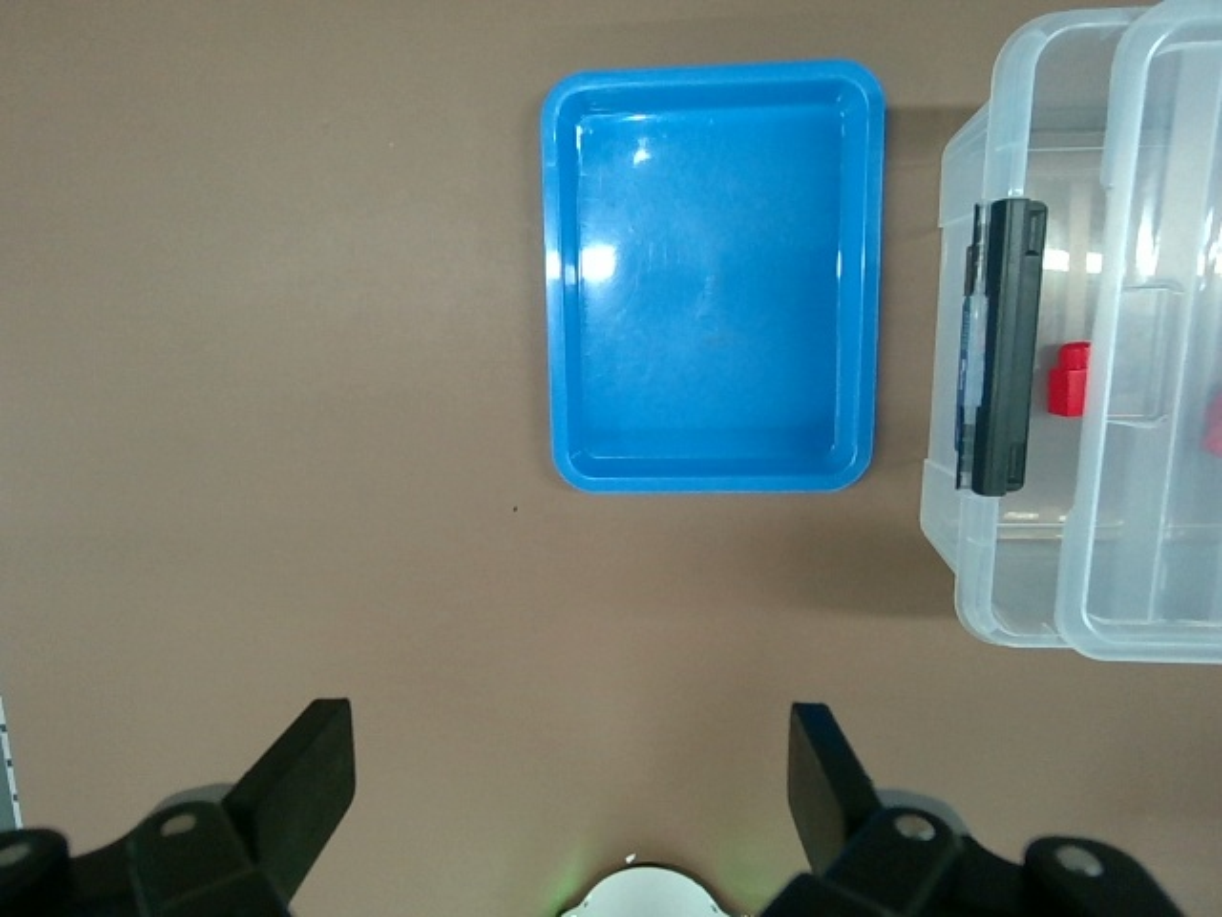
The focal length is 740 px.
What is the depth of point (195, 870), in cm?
9.3
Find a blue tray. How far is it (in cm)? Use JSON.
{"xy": [715, 191], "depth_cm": 60.3}
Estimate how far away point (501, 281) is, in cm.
62.9
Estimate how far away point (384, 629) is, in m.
0.69
